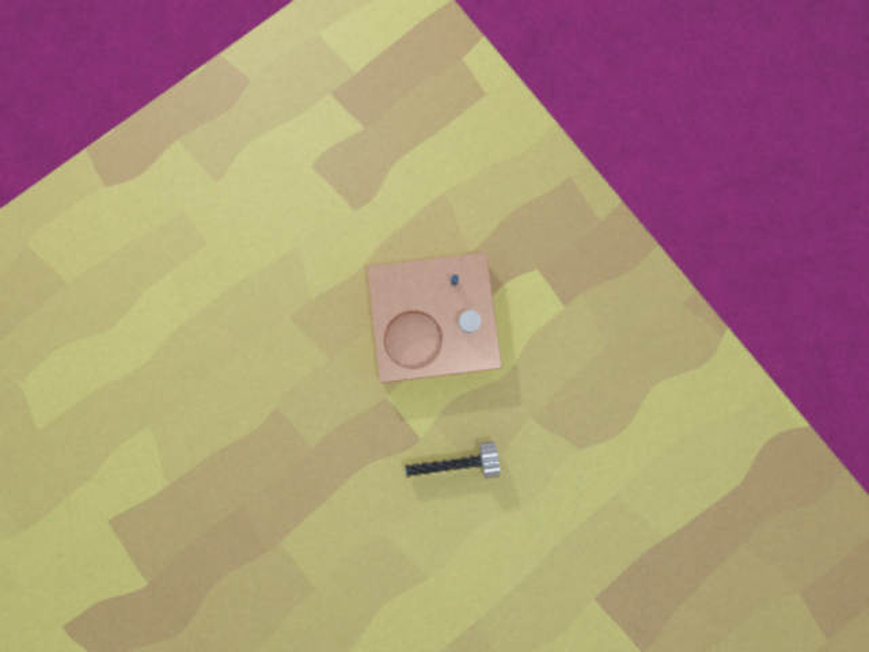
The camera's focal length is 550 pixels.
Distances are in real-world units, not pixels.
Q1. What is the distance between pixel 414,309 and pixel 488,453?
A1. 10.7cm

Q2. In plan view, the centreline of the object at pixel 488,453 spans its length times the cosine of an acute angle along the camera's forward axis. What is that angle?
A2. 82°

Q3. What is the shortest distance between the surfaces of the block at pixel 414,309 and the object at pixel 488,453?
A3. 4.8cm

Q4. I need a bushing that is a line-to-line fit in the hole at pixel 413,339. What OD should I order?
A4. 4.0cm

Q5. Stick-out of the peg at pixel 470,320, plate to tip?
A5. 1.6cm

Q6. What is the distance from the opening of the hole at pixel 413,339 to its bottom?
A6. 1.8cm

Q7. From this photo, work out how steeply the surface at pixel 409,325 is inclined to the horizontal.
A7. 0°

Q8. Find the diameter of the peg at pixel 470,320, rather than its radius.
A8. 1.4cm

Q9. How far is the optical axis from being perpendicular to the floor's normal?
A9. 84°

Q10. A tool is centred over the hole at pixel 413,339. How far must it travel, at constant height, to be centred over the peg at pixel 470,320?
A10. 3.9cm

